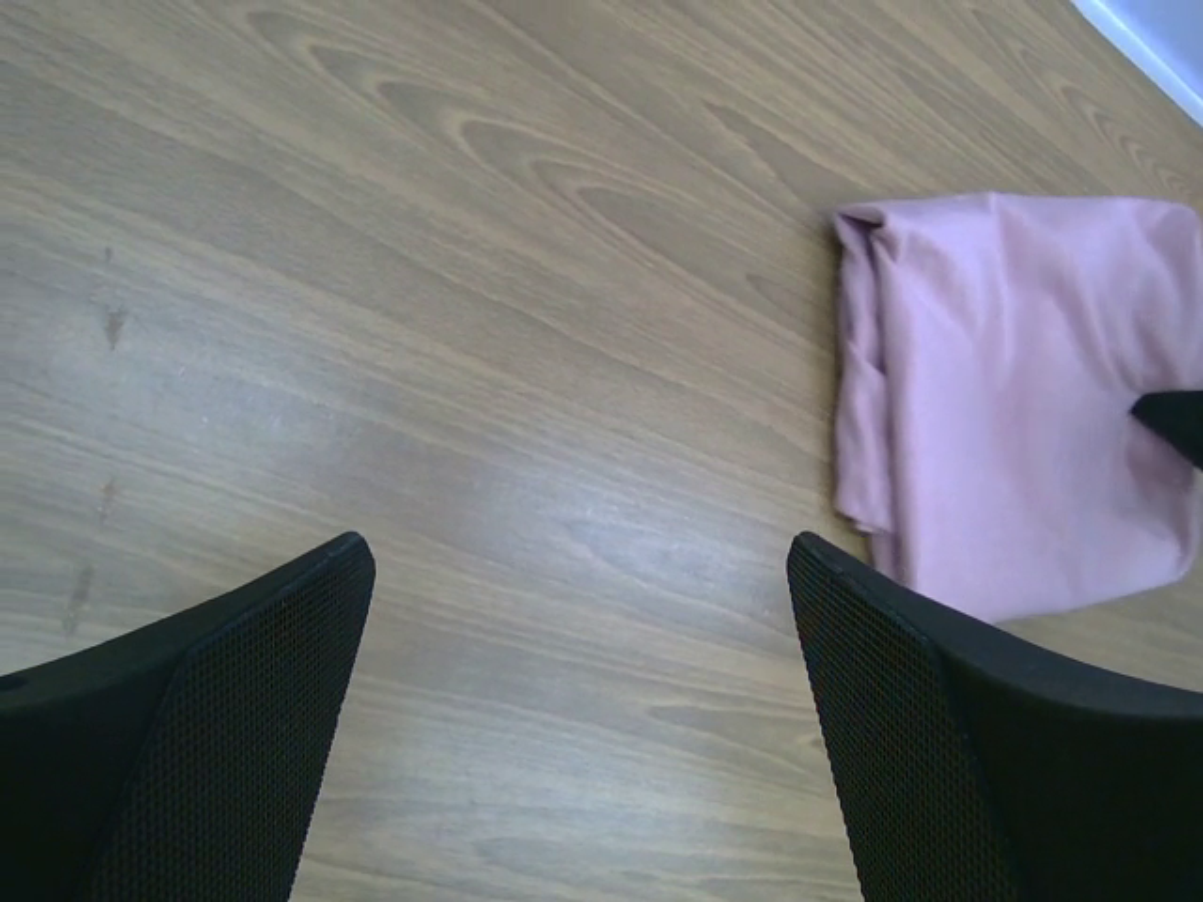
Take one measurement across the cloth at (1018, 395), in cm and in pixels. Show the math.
Real span ≈ 23.5 cm
Opposite edges: (1018, 196), (1018, 615)
Apparent span = 615 - 196 = 419 px
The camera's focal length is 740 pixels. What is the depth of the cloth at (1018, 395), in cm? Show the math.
Depth = focal length × real span / apparent span = 740 × 23.5 / 419 = 41.5 cm
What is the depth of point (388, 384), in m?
0.29
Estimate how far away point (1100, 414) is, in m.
0.44
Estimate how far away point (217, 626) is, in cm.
9.6
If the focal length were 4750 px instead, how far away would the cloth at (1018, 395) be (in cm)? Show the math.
Depth = focal length × real span / apparent span = 4750 × 23.5 / 419 = 266.4 cm
